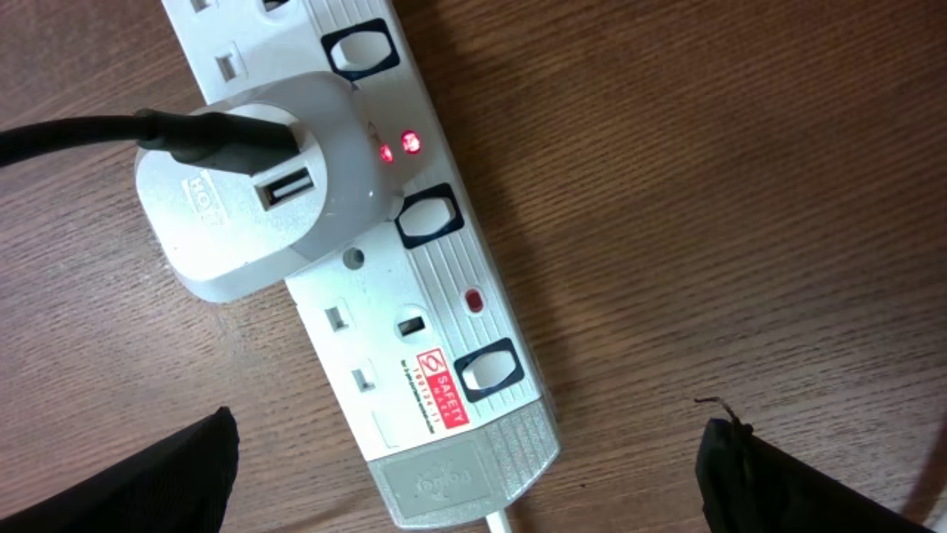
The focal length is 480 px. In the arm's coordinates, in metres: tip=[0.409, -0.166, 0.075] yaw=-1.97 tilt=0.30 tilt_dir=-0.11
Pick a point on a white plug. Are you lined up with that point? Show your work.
White plug: pixel (243, 193)
Where the gripper would land: (486, 344)
Gap right in the picture ≈ -0.059 m
Gap up in the picture ≈ 0.048 m
Picture right, in the arm's axes = (cos(yaw), sin(yaw)) = (cos(-1.97), sin(-1.97)) = (-0.389, -0.921)
Picture up, in the arm's axes = (-sin(yaw), cos(yaw)) = (0.921, -0.389)
Move = gap right × picture right + gap up × picture up = -0.059 × (-0.389, -0.921) + 0.048 × (0.921, -0.389) = (0.067, 0.036) m
Goal = tip + move = (0.409, -0.166) + (0.067, 0.036) = (0.476, -0.130) m
Distance to move = √(0.067² + 0.036²) = 0.076 m
Lined up (within 0.02 m)? 0.076 ≥ 0.02, so no
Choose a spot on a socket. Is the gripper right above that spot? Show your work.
Socket: pixel (443, 356)
Where the gripper would land: (486, 344)
Gap right in the picture ≈ -0.014 m
Gap up in the picture ≈ -0.004 m
Picture right, in the arm's axes = (cos(yaw), sin(yaw)) = (cos(-1.97), sin(-1.97)) = (-0.389, -0.921)
Picture up, in the arm's axes = (-sin(yaw), cos(yaw)) = (0.921, -0.389)
Move = gap right × picture right + gap up × picture up = -0.014 × (-0.389, -0.921) + (-0.004) × (0.921, -0.389) = (0.002, 0.014) m
Goal = tip + move = (0.409, -0.166) + (0.002, 0.014) = (0.411, -0.152) m
Distance to move = √(0.002² + 0.014²) = 0.014 m
Lined up (within 0.02 m)? 0.014 < 0.02, so yes
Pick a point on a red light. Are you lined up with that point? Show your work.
Red light: pixel (407, 144)
Where the gripper would land: (486, 344)
Gap right in the picture ≈ -0.026 m
Gap up in the picture ≈ 0.063 m
Picture right, in the arm's axes = (cos(yaw), sin(yaw)) = (cos(-1.97), sin(-1.97)) = (-0.389, -0.921)
Picture up, in the arm's axes = (-sin(yaw), cos(yaw)) = (0.921, -0.389)
Move = gap right × picture right + gap up × picture up = -0.026 × (-0.389, -0.921) + 0.063 × (0.921, -0.389) = (0.068, -0.001) m
Goal = tip + move = (0.409, -0.166) + (0.068, -0.001) = (0.477, -0.167) m
Distance to move = √(0.068² + (-0.001)²) = 0.068 m
Lined up (within 0.02 m)? 0.068 ≥ 0.02, so no
